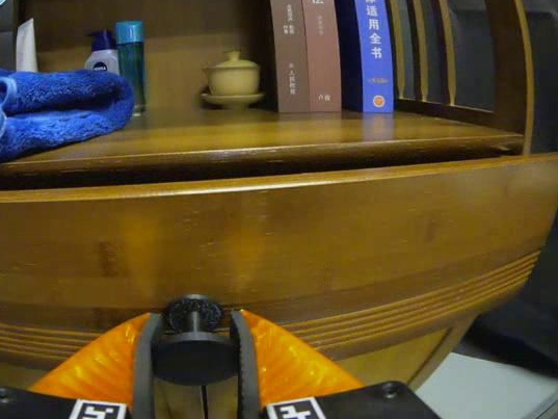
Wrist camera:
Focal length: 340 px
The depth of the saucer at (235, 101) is 39.8 centimeters.
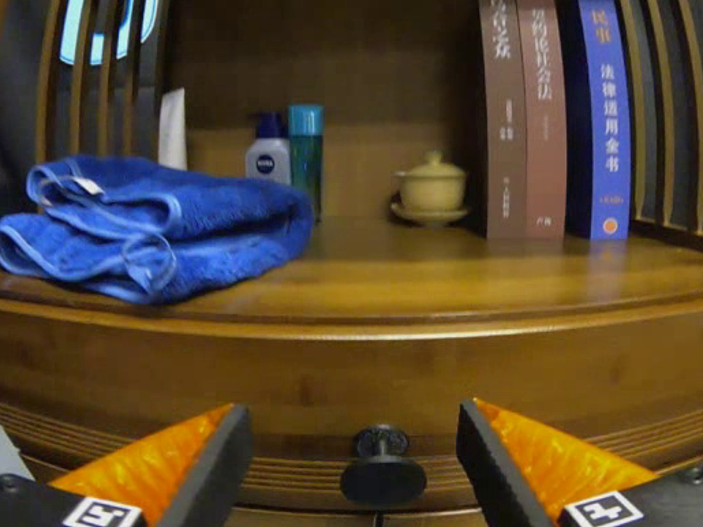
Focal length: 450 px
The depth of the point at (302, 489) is 21.0 centimeters.
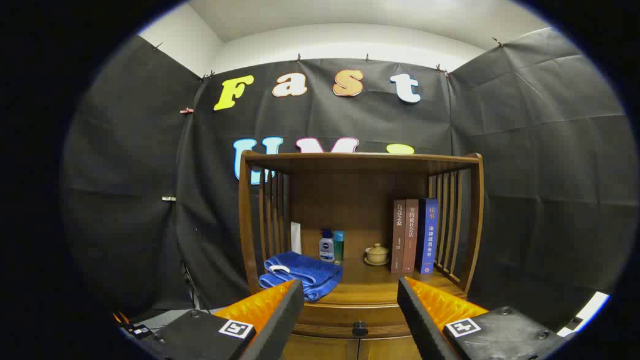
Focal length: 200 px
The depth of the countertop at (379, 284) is 46.7 centimeters.
